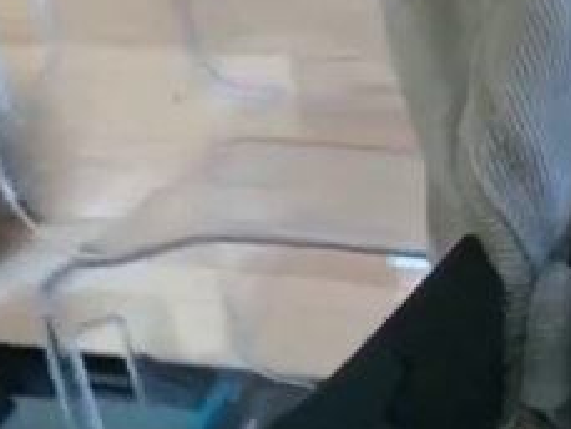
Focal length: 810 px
Is the distance from the camera to the tan hat near 504,56 smaller than the distance from the camera to pixel 292,178?

yes

Pixel 158,16: more than 20 cm from the lens or not?

yes

quick q: pixel 203,143 under 80 cm from the cam?

yes

